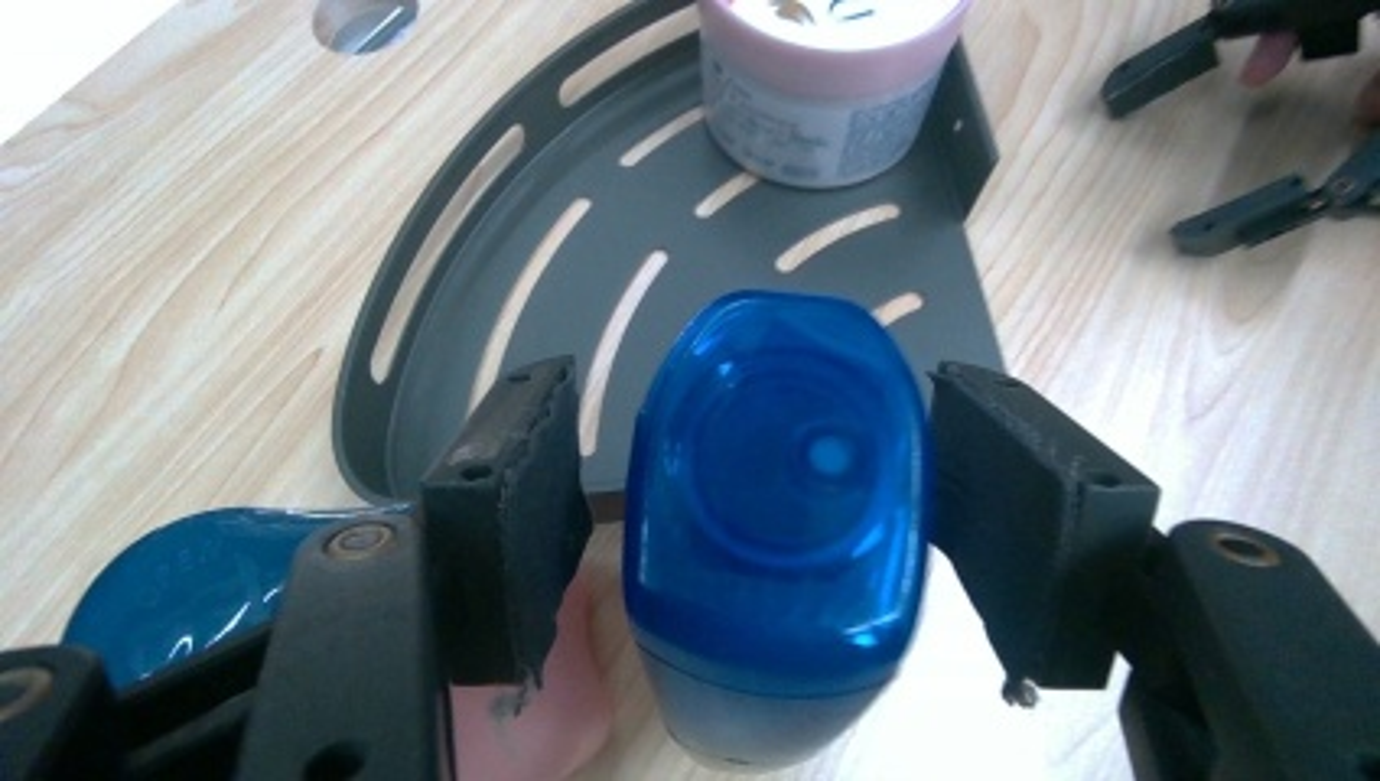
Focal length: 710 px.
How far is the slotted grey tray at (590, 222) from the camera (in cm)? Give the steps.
True span ≈ 21.2 cm
Opposite edges: (389, 254), (965, 237)
Span in pixels = √((965 − 389)² + (254 − 237)²) = 576 px
Depth = focal length × true span ÷ span in pixels = 710 × 21.2 ÷ 576 = 26.1 cm
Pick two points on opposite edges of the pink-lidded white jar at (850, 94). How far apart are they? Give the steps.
True span ≈ 8.3 cm
Opposite edges: (704, 94), (932, 94)
Span in pixels = 932 − 704 = 228 px
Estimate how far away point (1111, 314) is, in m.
0.263
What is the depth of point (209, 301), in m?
0.274
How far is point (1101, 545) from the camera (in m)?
0.072
